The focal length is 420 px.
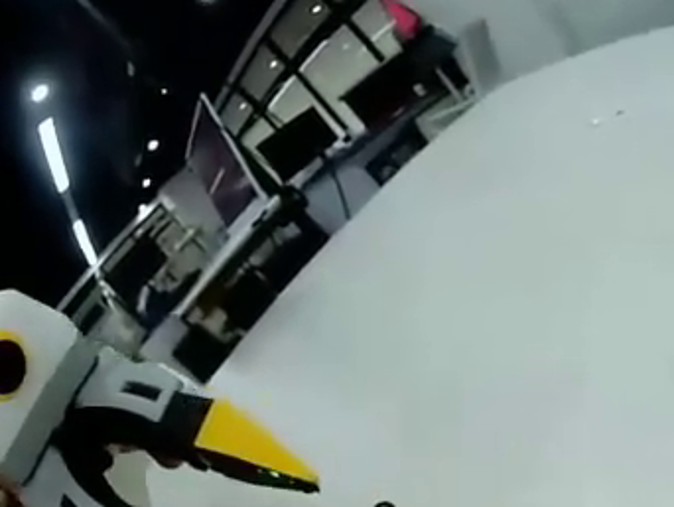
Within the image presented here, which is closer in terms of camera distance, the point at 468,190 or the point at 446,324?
the point at 446,324

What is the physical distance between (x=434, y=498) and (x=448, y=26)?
93.51 inches

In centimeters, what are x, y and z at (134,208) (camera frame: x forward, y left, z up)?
(521.4, 273.5, 74.0)

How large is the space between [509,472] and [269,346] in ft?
1.293

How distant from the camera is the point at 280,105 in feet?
14.678

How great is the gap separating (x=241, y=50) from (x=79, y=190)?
2216 millimetres

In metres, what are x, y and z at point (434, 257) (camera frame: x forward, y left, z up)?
(0.375, -0.088, -0.003)

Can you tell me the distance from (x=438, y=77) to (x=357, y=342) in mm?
2383

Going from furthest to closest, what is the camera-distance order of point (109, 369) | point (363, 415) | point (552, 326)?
point (363, 415) → point (552, 326) → point (109, 369)

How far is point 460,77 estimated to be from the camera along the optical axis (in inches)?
92.21

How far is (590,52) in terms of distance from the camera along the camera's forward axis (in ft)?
2.589

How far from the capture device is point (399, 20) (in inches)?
85.60

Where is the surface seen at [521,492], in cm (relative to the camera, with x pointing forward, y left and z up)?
(13.1, -7.1, -9.1)

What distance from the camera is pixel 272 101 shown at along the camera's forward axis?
4.490 m

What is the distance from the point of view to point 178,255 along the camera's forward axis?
178.18 inches

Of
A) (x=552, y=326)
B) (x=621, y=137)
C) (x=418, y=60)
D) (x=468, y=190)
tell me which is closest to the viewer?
(x=552, y=326)

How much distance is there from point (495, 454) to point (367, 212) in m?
0.594

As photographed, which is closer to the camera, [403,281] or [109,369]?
[109,369]

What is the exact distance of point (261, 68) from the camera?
4.272 m

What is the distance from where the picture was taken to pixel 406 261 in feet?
1.339

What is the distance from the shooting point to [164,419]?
14.6cm

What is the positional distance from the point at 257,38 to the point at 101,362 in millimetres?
4508

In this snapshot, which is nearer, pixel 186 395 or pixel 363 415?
pixel 186 395
